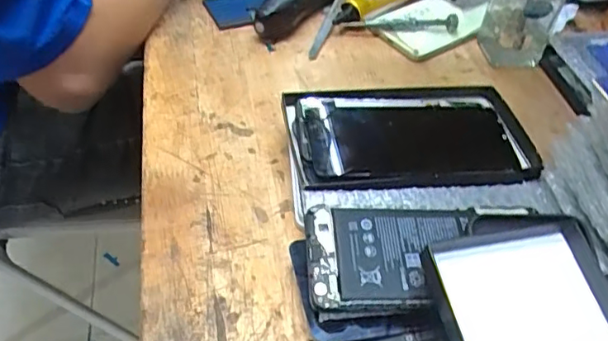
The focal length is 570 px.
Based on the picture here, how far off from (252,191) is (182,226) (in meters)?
0.059

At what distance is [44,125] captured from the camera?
0.561 meters

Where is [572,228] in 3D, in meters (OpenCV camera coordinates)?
(0.166, 0.036, 0.355)

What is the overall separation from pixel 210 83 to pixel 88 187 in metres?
0.248

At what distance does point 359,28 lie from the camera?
1.803 feet

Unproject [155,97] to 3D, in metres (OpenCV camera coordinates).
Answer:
(-0.125, -0.061, 0.482)

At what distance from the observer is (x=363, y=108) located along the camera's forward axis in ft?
1.436

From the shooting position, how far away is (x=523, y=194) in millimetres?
413

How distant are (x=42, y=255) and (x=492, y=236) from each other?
3.352 ft

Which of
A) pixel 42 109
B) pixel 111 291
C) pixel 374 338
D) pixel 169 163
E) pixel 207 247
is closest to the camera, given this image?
pixel 374 338

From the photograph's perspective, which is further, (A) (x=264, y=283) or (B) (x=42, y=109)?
(B) (x=42, y=109)

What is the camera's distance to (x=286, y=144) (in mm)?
455

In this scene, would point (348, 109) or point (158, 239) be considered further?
point (348, 109)

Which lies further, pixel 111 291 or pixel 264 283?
pixel 111 291

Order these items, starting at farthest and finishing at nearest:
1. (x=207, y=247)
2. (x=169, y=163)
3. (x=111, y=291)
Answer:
(x=111, y=291) > (x=169, y=163) > (x=207, y=247)

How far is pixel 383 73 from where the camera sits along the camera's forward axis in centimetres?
53.4

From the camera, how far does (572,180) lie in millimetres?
390

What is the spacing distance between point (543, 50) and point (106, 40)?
16.42 inches

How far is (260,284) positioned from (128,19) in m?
0.249

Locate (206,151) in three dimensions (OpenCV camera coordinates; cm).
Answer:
(-7.5, -1.5, 44.0)

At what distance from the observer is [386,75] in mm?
535

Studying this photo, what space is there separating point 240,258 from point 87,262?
879mm

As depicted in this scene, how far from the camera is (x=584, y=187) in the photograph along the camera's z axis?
382 millimetres
